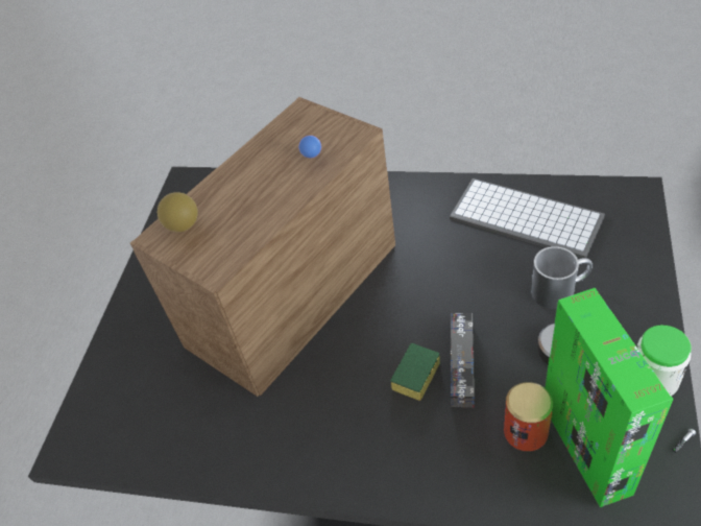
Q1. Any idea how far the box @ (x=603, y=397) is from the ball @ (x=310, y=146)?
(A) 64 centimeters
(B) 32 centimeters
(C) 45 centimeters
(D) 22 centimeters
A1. (A) 64 centimeters

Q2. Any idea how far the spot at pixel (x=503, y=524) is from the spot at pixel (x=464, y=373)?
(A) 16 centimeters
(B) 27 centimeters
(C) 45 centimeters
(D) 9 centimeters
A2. (B) 27 centimeters

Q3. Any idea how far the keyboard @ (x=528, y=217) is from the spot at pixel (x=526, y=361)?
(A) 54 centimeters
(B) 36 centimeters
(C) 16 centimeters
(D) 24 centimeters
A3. (B) 36 centimeters

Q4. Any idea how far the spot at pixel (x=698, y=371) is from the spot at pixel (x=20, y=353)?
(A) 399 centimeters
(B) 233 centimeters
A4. (B) 233 centimeters

